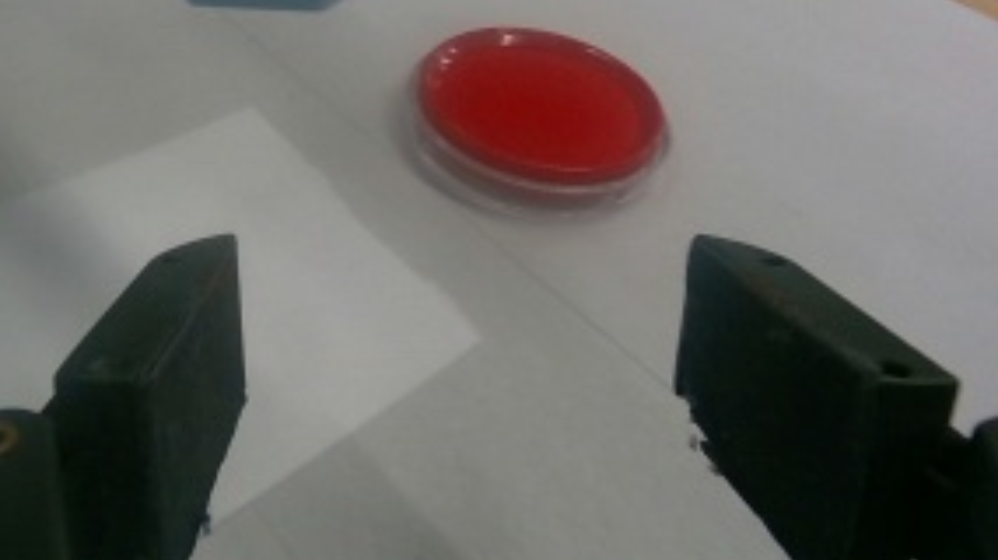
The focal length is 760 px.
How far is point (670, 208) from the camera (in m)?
0.22
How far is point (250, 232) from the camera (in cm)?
19.6
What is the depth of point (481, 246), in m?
0.20
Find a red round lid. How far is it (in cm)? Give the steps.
Position in the image: (537, 103)
Endpoints: (421, 86), (663, 126)
Apparent span = sqrt((663 - 421)^2 + (126 - 86)^2) = 245 px
Actual span ≈ 7.2 cm
Distance = focal length * actual span / apparent span = 760 * 7.2 / 245 = 22.3 cm
